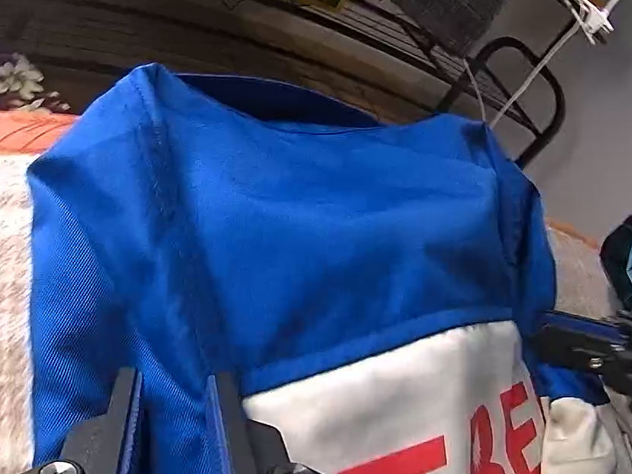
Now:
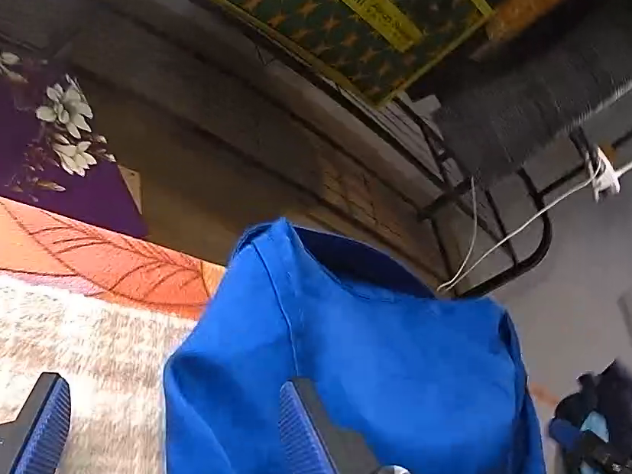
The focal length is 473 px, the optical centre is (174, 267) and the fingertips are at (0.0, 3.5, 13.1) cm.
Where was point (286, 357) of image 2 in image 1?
[127, 143]
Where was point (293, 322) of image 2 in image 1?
[142, 120]
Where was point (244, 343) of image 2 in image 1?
[92, 141]
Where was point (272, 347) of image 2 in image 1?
[121, 140]
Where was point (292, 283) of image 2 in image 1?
[144, 96]
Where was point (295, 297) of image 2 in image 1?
[147, 105]
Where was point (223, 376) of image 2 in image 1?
[78, 170]
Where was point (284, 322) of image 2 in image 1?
[132, 122]
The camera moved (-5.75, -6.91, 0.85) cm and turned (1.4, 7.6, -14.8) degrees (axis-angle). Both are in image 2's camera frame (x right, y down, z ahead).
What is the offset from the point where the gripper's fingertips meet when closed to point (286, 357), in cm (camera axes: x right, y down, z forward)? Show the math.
Match in image 1: (127, 143)
Lens distortion: small
Corrected for the turn = (127, 143) rotated by (-1.4, -7.6, 14.8) degrees = (96, 137)
Disparity in y = 137 − 357 = -220 px
Pixels from centre = 137 − 267 = -130 px
Depth = (focal length × move down − pixels from centre × move ahead) ÷ disparity = (473 × (-6.91) − (-130) × 0.85) ÷ (-220) = (-3268.43 − (-110.5)) ÷ (-220) = -3157.93 ÷ (-220) = 14.4 cm
Right of the camera = (x − centre x) × depth ÷ focal length = (286 − 174) × 14.4 ÷ 473 = 3.4 cm
Down from the camera = (y − centre y) × depth ÷ focal length = (357 − 267) × 14.4 ÷ 473 = 2.7 cm
From the fingertips = (right, down, depth) − fingertips = (3.4, 2.7, 14.4) − (0.0, 3.5, 13.1) = (3.4, -0.8, 1.3) cm
Is that point where the fingertips would close? maybe
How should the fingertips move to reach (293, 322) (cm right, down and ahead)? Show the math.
Match in image 1: (142, 120)
Lens distortion: small
Corrected for the turn = (142, 120) rotated by (-1.4, -7.6, 14.8) degrees = (117, 119)
Disparity in y = 119 − 322 = -203 px
Pixels from centre = 119 − 267 = -148 px
Depth = (focal length × move down − pixels from centre × move ahead) ÷ disparity = (473 × (-6.91) − (-148) × 0.85) ÷ (-203) = (-3268.43 − (-125.8)) ÷ (-203) = -3142.63 ÷ (-203) = 15.5 cm
Right of the camera = (x − centre x) × depth ÷ focal length = (293 − 174) × 15.5 ÷ 473 = 3.9 cm
Down from the camera = (y − centre y) × depth ÷ focal length = (322 − 267) × 15.5 ÷ 473 = 1.8 cm
From the fingertips = (right, down, depth) − fingertips = (3.9, 1.8, 15.5) − (0.0, 3.5, 13.1) = (3.9, -1.7, 2.4) cm
Is that point where the fingertips would close? no
